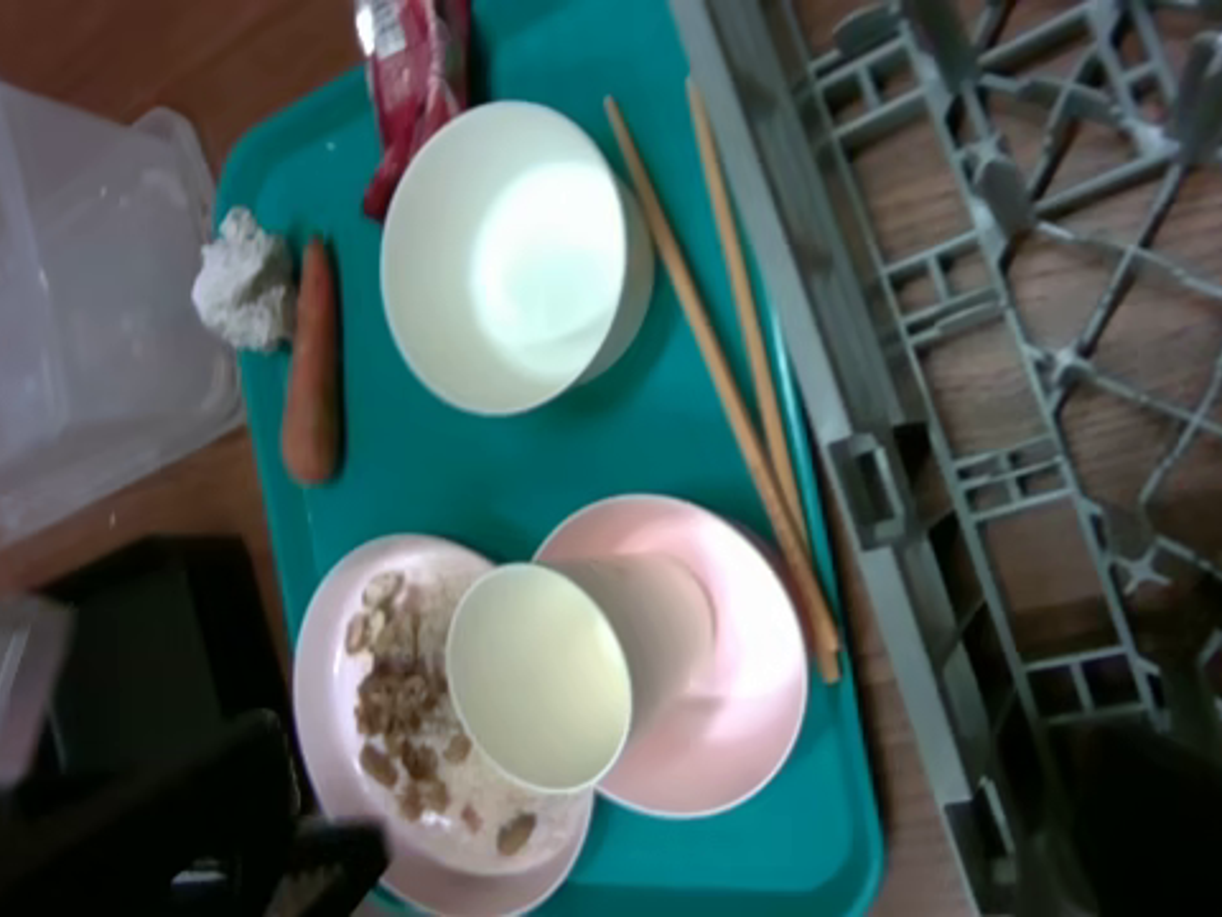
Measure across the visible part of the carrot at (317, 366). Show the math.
Actual size ≈ 11.4 cm
Edges: (306, 483), (329, 257)
Size in the image = √((329 − 306)² + (483 − 257)²) = 227 px
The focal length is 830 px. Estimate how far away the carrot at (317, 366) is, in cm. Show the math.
Depth = focal length × actual size / size in the image = 830 × 11.4 / 227 = 41.7 cm
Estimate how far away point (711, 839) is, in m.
0.349
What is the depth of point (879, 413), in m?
0.238
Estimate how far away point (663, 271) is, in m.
0.338
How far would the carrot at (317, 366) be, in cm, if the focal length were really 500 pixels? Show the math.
Depth = focal length × actual size / size in the image = 500 × 11.4 / 227 = 25.1 cm
